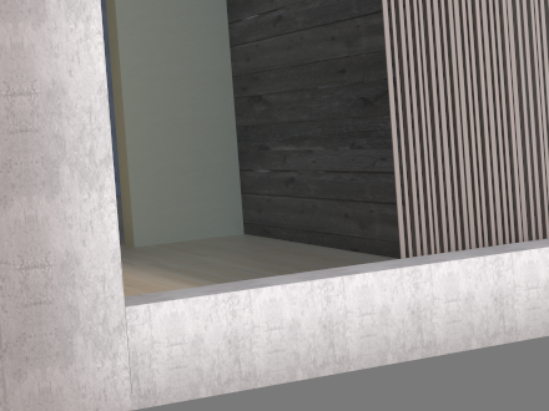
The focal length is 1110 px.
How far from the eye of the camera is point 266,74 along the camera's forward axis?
23.0ft

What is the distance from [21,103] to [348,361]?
4.43ft

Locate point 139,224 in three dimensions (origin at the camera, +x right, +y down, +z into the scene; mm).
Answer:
(-890, 127, 7241)

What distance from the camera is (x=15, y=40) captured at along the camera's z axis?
311 cm

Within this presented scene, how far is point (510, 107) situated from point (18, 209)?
6.33ft

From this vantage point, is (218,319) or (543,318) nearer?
(218,319)

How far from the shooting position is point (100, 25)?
3215 millimetres

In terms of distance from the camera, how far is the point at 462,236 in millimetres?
4110

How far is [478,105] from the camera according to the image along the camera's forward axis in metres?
4.13

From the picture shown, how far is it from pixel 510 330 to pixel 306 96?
2.92m

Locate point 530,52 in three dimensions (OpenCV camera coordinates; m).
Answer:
(0.96, -0.58, 4.21)

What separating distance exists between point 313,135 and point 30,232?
11.6ft

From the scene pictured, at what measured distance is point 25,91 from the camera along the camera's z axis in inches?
123

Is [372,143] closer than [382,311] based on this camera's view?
No

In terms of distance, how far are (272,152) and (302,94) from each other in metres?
0.58

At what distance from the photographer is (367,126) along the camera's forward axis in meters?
5.97

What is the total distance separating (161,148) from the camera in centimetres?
729

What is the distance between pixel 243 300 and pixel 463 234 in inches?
40.1

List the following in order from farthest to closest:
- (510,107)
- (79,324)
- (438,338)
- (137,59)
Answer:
1. (137,59)
2. (510,107)
3. (438,338)
4. (79,324)

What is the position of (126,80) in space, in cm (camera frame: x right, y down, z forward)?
(-97, -82, 716)

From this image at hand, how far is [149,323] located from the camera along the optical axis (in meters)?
3.33

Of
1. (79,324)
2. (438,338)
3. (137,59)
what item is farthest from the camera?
(137,59)

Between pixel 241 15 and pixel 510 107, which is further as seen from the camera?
pixel 241 15
